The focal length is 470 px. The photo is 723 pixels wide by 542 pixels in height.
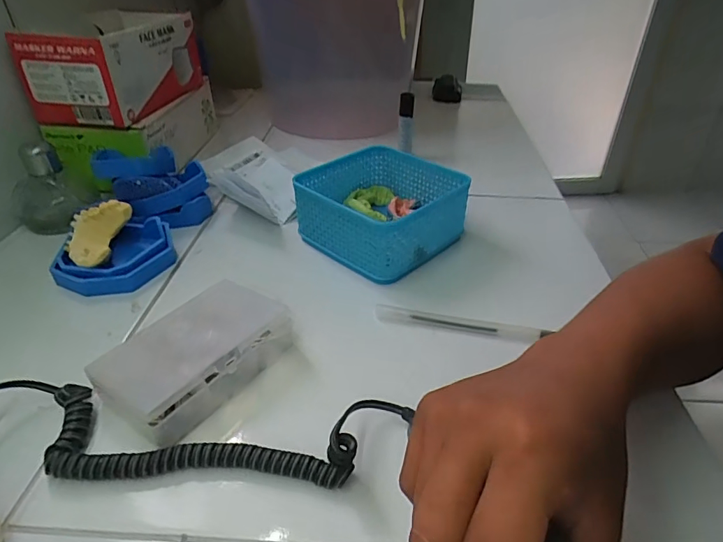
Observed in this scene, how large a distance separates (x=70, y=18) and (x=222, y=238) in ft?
1.035

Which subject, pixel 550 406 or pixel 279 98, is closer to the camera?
pixel 550 406

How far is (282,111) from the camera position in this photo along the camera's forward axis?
0.980 metres

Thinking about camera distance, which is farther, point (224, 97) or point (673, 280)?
point (224, 97)

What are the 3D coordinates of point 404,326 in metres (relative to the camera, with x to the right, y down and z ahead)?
(0.034, 0.044, 0.374)

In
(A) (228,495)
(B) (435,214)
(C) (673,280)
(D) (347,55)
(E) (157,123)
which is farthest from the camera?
(D) (347,55)

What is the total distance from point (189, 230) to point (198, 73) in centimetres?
25.7

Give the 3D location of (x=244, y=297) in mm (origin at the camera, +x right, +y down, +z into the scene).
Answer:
(-90, 21, 367)

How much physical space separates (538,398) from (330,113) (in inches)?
37.25

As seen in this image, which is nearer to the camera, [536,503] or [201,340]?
[536,503]

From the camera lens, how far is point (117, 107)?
0.487 m

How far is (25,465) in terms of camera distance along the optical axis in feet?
0.950

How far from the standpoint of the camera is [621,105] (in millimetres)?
2034

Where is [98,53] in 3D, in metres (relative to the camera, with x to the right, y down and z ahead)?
(-0.248, -0.205, 0.454)

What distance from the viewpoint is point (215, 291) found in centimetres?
36.1

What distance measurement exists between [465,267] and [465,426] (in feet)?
0.934

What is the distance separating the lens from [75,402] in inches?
11.83

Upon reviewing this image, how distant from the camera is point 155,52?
0.525 metres

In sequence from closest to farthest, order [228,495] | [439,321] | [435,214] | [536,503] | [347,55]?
[536,503] → [228,495] → [439,321] → [435,214] → [347,55]

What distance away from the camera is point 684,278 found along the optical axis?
30.7cm

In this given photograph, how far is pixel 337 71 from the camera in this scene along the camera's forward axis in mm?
828

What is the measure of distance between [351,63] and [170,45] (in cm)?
32.1

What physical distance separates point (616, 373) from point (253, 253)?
333 millimetres
